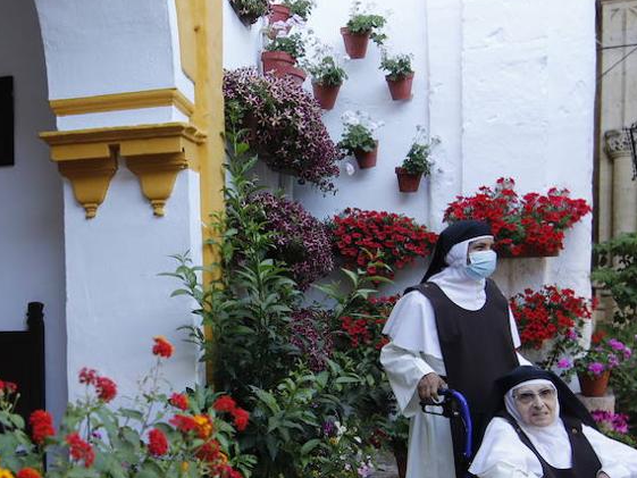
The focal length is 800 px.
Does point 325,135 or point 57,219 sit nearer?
point 57,219

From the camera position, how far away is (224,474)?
171cm

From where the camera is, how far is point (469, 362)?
3.30 meters

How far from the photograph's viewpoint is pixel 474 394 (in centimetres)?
326

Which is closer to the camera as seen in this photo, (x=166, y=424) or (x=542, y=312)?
(x=166, y=424)

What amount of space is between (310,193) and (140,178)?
8.65 ft

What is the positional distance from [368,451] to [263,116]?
2041 millimetres

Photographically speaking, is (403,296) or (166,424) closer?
(166,424)

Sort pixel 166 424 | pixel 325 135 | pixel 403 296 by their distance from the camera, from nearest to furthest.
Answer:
1. pixel 166 424
2. pixel 403 296
3. pixel 325 135

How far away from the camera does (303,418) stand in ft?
11.3

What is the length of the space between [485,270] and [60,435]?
89.0 inches

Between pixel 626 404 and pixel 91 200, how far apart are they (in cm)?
373

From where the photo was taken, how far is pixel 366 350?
465cm

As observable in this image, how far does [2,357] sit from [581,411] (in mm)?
2807

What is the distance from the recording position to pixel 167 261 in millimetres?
3681

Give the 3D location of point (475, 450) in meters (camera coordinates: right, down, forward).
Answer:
(0.56, 0.78, 3.07)

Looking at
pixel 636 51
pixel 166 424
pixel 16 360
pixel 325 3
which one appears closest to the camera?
pixel 166 424

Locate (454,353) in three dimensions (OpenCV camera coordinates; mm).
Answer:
(512, 458, 3297)

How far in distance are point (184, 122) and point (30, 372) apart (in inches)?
63.1

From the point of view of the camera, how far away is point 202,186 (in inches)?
157

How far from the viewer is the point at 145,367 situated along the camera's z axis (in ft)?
12.0

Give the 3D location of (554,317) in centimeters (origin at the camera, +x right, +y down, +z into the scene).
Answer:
(149, 54, 568)

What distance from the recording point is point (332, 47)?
6.45 m
